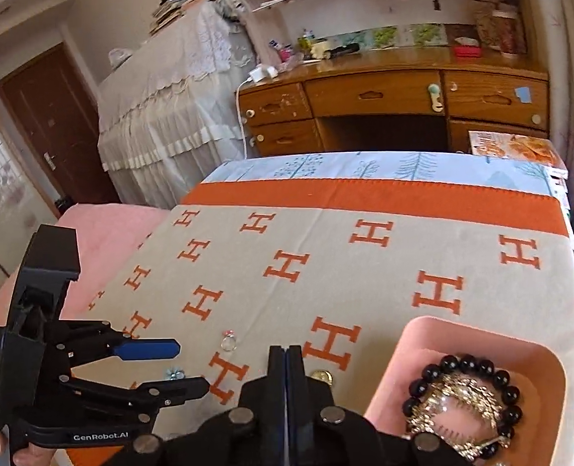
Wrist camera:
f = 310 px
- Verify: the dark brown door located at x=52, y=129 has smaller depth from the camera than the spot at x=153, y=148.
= Nope
